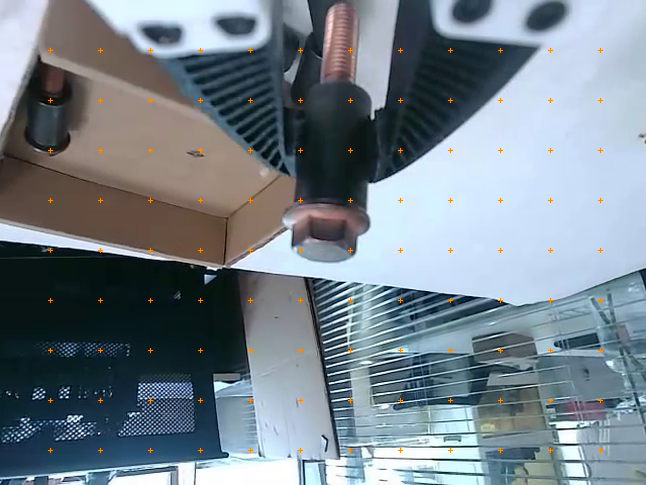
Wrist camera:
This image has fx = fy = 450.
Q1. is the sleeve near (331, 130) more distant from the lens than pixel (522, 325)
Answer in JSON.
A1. {"result": false}

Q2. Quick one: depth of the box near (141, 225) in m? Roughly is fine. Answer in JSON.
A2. {"result_m": 0.32}

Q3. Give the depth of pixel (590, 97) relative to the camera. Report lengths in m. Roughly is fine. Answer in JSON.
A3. {"result_m": 0.28}

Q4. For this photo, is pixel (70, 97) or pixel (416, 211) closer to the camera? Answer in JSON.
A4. {"result": "pixel (70, 97)"}

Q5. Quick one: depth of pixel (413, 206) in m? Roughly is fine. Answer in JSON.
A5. {"result_m": 0.40}

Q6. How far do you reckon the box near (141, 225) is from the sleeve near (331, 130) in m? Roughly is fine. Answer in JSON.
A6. {"result_m": 0.24}

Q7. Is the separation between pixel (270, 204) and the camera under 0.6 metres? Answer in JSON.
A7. {"result": true}

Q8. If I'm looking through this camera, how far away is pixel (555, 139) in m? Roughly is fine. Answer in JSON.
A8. {"result_m": 0.32}

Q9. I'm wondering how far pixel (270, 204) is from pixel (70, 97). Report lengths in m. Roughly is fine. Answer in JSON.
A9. {"result_m": 0.14}

